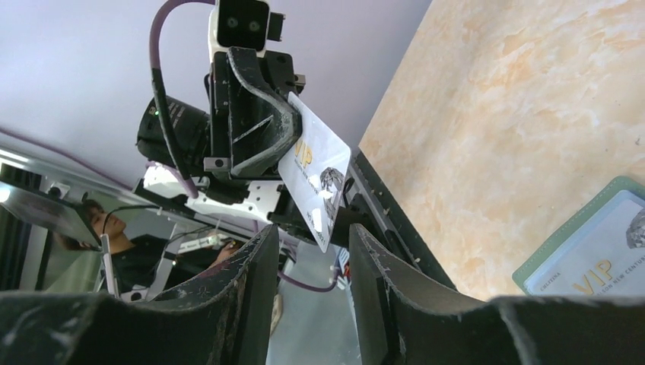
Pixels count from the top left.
If the jaws kept going straight ahead, would they pass within 20 millimeters of the pale credit card at [314, 163]? Answer: yep
What's the along-axis gap between the gripper tips and the pale credit card at [314, 163]? Answer: 33 millimeters
